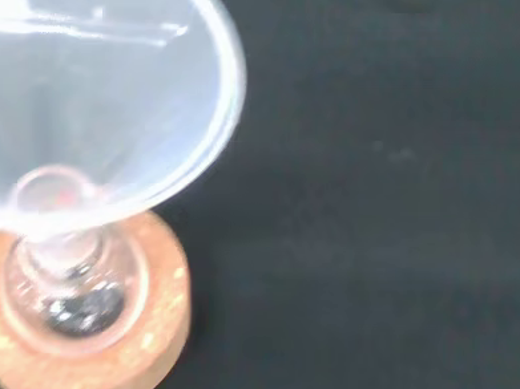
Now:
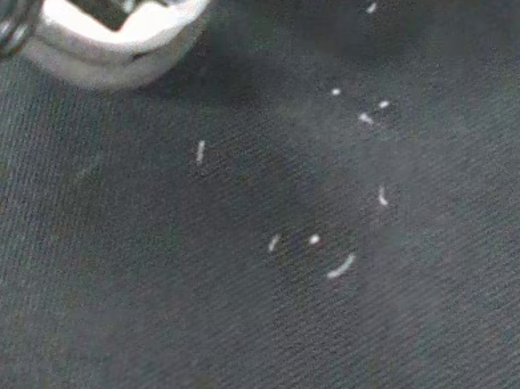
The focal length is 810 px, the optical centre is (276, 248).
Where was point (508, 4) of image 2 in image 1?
[491, 11]
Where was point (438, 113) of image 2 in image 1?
[470, 46]
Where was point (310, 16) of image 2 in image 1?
[426, 15]
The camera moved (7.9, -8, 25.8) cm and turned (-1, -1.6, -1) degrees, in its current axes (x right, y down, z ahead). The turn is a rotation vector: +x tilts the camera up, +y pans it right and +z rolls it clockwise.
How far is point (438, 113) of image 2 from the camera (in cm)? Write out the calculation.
Match in image 1: (470, 46)
Lens distortion: small
Without the rotation = (470, 46) rotated by (1, 1.6, 1) degrees = (499, 33)
Shift in y = 33 − 113 = -80 px
Pixels from centre = 33 − 248 = -215 px
Depth = (focal length × move down − pixels from centre × move ahead) / shift = (810 × (-8) − (-215) × 25.8) / (-80) = (-6480 − (-5547)) / (-80) = -933 / (-80) = 11.7 cm
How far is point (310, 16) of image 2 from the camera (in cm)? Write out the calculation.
Match in image 1: (426, 15)
Lens distortion: small
Without the rotation = (426, 15) rotated by (1, 1.6, 1) degrees = (455, 1)
Shift in x = 455 − 310 = 145 px
Pixels from centre = 455 − 276 = 179 px
Depth = (focal length × move right − pixels from centre × move ahead) / shift = (810 × 7.9 − 179 × 25.8) / 145 = (6399 − 4618.2) / 145 = 1780.8 / 145 = 12.3 cm
